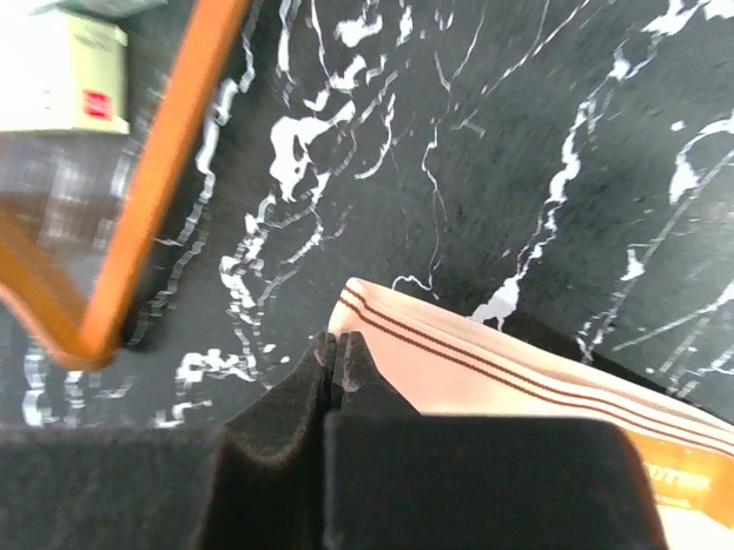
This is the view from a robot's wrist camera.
Operator: How far back is the spot at (98, 391) relative to the spot at (321, 368), as seen by the camera?
Robot: 25.3 centimeters
Operator: Are the camera and the spot at (582, 224) separated by more than 35 centimeters?
Robot: no
Operator: Please give distance of the spot at (597, 121) from the spot at (540, 143).
Robot: 2.1 centimeters
Operator: depth from camera for the spot at (597, 121)
Robot: 18.7 centimeters
Operator: Report the depth value at the spot at (540, 143).
Robot: 19.8 centimeters
Operator: Find the distance between the spot at (321, 368) and the spot at (412, 203).
Robot: 13.1 centimeters
Operator: Please report how much more distance separates the camera from the spot at (202, 344) than from the spot at (412, 203).
Robot: 7.7 centimeters
Operator: Let me check the distance from the spot at (582, 224) to the spot at (98, 391).
Robot: 33.9 centimeters
